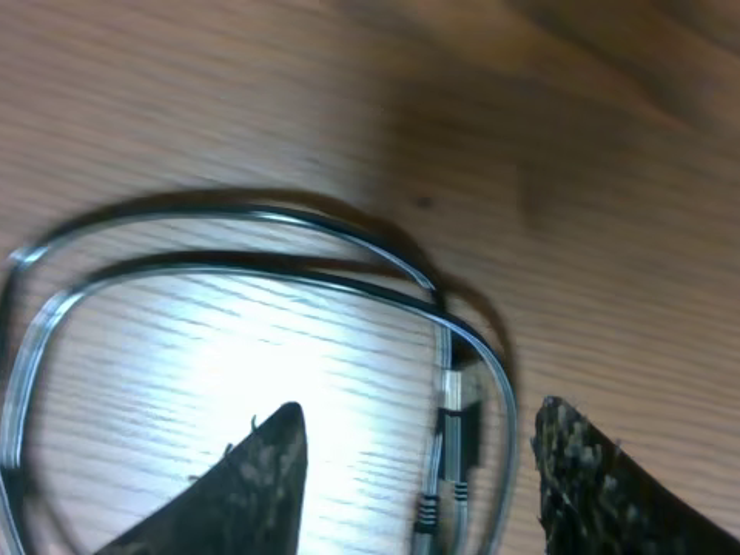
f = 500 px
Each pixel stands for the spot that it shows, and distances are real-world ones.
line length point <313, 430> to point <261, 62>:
10 centimeters
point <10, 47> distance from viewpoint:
13 centimeters
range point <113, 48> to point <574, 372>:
15 centimeters
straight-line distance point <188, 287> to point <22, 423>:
6 centimeters
